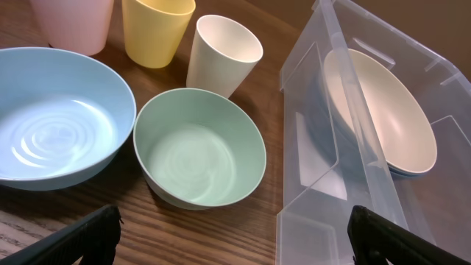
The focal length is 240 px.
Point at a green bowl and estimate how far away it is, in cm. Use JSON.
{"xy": [200, 146], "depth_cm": 25.3}
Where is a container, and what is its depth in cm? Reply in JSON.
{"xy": [337, 175], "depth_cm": 17.2}
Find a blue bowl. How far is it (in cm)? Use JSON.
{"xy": [68, 103], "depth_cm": 21.8}
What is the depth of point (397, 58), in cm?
36.5
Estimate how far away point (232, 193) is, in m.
0.23
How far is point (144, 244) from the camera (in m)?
0.18
